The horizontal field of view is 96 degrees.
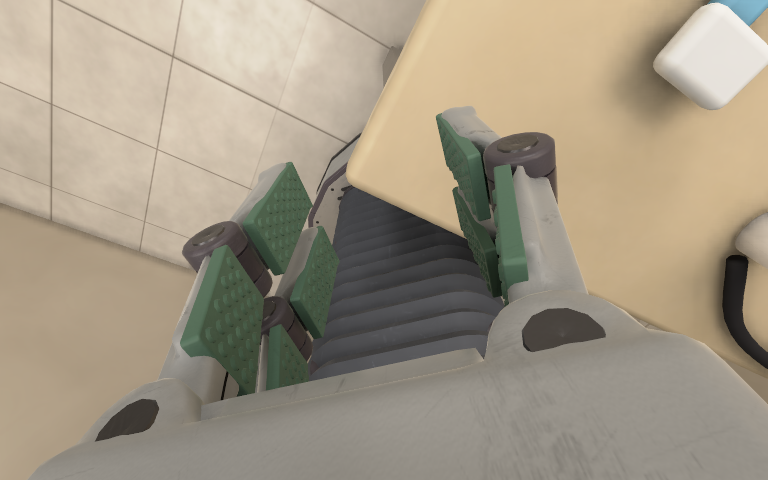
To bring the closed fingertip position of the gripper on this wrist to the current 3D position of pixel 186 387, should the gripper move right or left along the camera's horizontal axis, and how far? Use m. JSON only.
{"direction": "left", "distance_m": 0.028}

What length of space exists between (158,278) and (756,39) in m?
1.54

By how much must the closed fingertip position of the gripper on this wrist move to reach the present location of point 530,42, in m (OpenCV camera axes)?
(0.131, -0.167, 0.182)

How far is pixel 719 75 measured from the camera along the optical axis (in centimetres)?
28.4

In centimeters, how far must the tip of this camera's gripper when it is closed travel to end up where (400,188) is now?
26.3

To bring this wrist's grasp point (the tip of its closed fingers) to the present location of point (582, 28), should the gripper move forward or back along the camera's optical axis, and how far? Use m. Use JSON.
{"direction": "forward", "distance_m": 0.176}

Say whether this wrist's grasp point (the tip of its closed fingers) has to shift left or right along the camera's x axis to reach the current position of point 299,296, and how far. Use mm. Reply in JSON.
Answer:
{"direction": "left", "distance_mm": 27}

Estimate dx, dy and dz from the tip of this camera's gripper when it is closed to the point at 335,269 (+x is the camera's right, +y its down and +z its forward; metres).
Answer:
(-0.021, 0.022, 0.023)

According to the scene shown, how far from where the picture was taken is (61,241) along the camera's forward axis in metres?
1.22

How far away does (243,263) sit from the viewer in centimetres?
9.4

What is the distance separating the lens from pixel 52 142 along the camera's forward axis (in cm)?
110.6

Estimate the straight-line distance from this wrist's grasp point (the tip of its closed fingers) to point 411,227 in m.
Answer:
0.55

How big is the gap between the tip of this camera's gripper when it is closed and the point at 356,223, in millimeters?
604

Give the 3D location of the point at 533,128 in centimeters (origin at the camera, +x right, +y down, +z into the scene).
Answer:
(15.1, -11.3, 35.2)

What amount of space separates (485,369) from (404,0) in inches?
42.73

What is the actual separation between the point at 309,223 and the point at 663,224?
0.78m

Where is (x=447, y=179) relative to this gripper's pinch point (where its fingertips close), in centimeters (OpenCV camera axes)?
(7.0, -5.7, 25.3)

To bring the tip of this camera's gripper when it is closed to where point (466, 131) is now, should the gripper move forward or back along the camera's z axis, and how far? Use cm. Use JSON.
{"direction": "back", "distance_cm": 3.0}

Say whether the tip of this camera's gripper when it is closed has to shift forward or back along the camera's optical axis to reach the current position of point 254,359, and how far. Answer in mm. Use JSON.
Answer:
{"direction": "back", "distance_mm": 52}

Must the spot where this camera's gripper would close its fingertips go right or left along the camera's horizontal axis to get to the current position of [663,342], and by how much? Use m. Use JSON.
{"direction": "right", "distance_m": 0.026}
